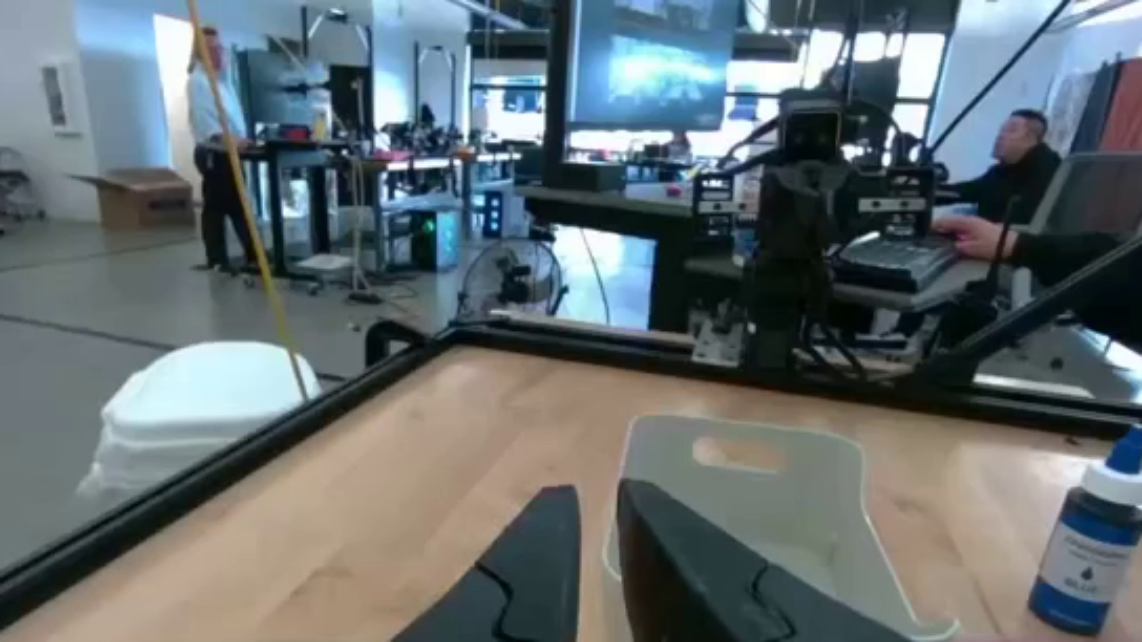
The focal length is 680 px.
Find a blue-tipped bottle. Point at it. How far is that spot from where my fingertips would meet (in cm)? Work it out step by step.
Where the fingertips would meet: at (593, 500), depth ≈ 11.0 cm
Blue-tipped bottle: at (1101, 523), depth ≈ 35.5 cm
Forward = object depth - fingertip depth = 35.5 - 11.0 = 24.5 cm
Right of the fingertips ≈ 29.1 cm
Down from the fingertips ≈ 5.6 cm
Total distance = √(forward² + right² + down²) = √(24.5² + 29.1² + 5.6²) = 38.5 cm
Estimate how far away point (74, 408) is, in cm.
263.5
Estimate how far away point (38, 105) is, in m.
5.299
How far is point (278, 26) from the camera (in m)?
4.604
